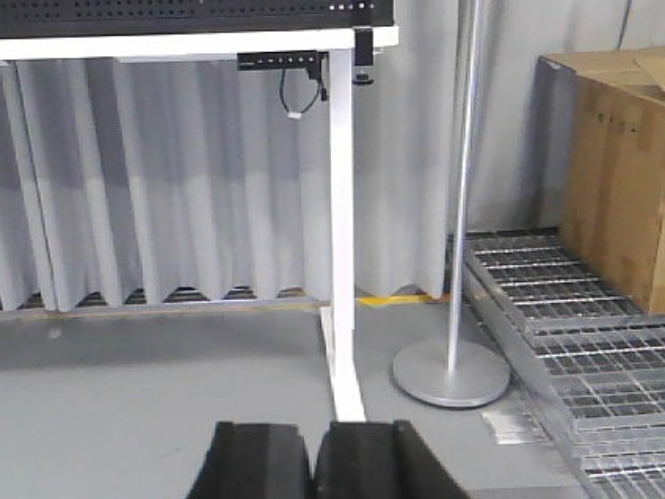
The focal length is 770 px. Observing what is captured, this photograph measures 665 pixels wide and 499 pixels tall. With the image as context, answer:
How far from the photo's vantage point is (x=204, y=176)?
2.036m

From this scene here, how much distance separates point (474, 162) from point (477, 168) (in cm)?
2.2

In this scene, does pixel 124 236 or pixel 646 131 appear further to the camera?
pixel 124 236

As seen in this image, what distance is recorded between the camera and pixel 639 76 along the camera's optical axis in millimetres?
1831

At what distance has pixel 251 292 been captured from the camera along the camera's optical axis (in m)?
2.211

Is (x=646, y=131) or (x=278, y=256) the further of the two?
(x=278, y=256)

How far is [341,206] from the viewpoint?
1621 mm

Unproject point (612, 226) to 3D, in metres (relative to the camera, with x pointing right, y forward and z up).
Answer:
(0.630, 1.787, 0.050)

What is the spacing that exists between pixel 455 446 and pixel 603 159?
2.439 feet

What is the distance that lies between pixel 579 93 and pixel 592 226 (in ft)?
1.062

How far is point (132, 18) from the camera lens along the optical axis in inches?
48.53

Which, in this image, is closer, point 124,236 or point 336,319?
point 336,319

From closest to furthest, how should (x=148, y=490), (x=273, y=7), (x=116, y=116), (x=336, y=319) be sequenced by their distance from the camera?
(x=273, y=7)
(x=148, y=490)
(x=336, y=319)
(x=116, y=116)

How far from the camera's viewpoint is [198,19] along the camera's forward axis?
4.082ft

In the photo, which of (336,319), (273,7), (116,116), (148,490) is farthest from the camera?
(116,116)

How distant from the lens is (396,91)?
1.987 meters

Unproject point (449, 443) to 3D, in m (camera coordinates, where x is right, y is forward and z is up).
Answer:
(0.241, 1.612, -0.402)

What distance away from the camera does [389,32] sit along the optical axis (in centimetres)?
126.1

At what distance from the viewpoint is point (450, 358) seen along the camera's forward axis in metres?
1.820

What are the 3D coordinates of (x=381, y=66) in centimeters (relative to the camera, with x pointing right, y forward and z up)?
(12.1, 195.1, 45.2)

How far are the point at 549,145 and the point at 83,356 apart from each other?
1.407 meters

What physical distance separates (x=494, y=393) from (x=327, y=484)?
5.568ft

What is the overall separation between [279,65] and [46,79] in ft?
2.937
